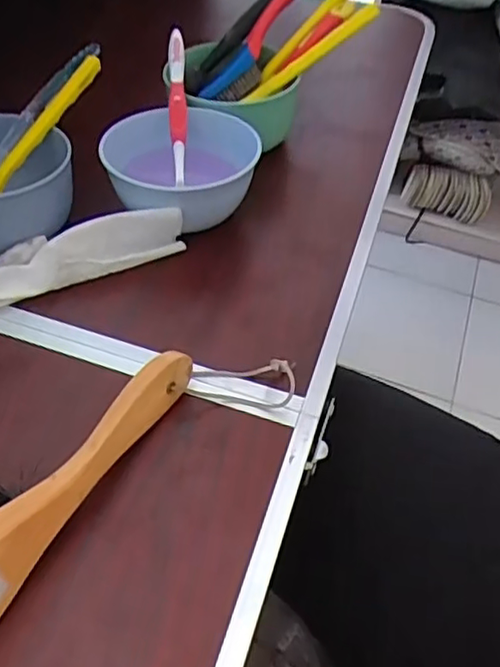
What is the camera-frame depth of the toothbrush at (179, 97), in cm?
47.4
